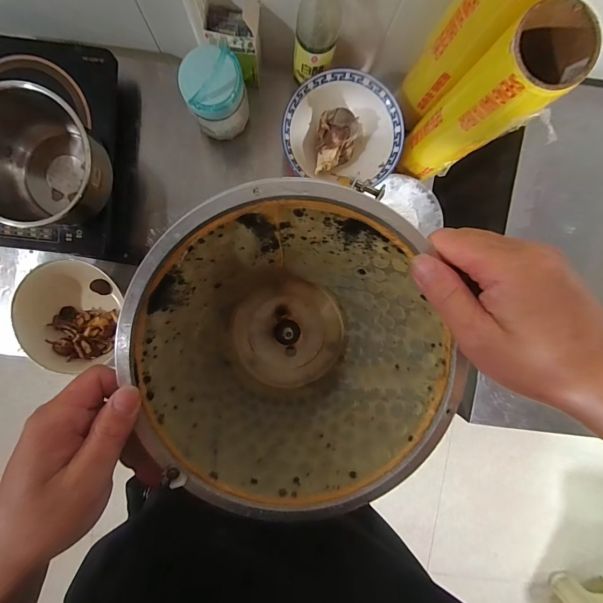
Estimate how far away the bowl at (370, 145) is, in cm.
55.2
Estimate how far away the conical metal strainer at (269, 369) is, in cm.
26.4
